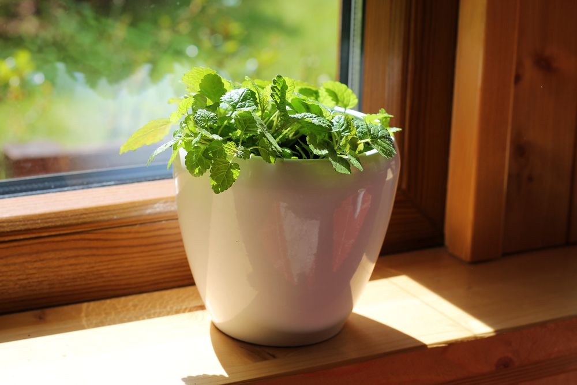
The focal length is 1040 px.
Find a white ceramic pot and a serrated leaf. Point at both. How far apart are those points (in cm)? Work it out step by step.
White ceramic pot: at (285, 243), depth ≈ 66.9 cm
Serrated leaf: at (147, 134), depth ≈ 68.9 cm
Gap in the image plane ≈ 11.6 cm
Depth gap = 68.9 - 66.9 = 2.0 cm
Straight-line distance = sqrt(gap in the image plane^2 + depth gap^2) = sqrt(11.6^2 + 2.0^2) = 11.8 cm
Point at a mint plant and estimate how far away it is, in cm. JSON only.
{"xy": [263, 124], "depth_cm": 66.0}
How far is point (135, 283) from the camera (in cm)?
82.9
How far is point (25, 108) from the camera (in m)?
0.820
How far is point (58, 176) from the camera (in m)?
0.835
